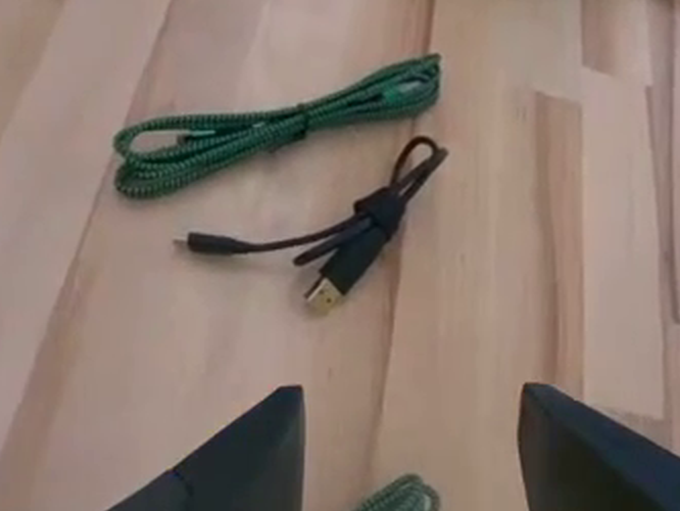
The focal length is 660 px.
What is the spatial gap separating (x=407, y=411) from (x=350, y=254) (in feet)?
0.233

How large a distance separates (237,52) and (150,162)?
0.085m

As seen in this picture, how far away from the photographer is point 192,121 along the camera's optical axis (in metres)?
0.302

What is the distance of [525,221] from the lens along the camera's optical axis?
13.08 inches

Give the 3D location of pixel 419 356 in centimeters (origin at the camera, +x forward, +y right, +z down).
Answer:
(28.7, 3.5, 4.5)

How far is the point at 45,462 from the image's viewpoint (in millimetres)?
239

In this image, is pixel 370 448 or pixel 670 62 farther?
pixel 670 62

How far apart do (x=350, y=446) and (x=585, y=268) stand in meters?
0.151

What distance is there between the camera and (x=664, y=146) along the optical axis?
1.234ft

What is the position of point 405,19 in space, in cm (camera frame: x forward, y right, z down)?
(37.8, 3.7, -13.1)

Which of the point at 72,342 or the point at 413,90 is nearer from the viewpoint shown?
the point at 72,342

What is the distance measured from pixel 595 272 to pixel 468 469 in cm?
12.3

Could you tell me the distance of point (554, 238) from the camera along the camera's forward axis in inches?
13.05

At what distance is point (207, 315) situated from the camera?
0.277m

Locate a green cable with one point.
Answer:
[280, 121]

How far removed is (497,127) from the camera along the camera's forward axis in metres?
0.356

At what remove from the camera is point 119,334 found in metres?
0.266

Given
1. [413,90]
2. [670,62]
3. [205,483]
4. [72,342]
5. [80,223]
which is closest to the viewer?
[205,483]

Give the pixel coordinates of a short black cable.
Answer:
[329,234]
